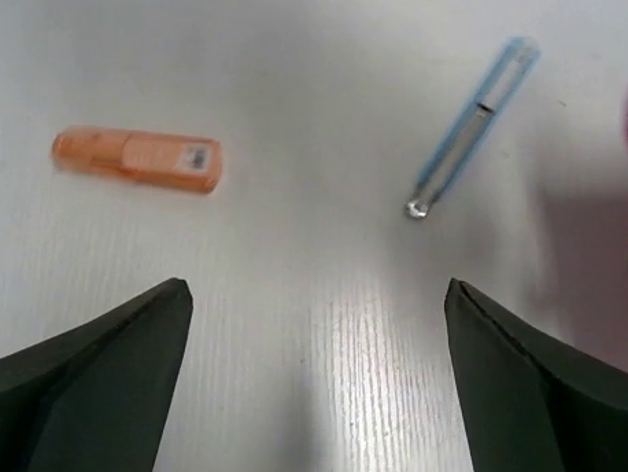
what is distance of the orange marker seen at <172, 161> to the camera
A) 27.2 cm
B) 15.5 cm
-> A)
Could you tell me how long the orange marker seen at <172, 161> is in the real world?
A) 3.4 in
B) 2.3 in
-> A)
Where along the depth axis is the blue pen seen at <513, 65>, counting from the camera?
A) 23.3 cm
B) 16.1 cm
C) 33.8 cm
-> C)
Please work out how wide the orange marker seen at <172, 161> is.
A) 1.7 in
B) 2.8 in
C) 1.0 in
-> C)
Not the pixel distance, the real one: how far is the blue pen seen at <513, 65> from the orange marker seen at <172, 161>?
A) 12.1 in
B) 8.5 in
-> B)
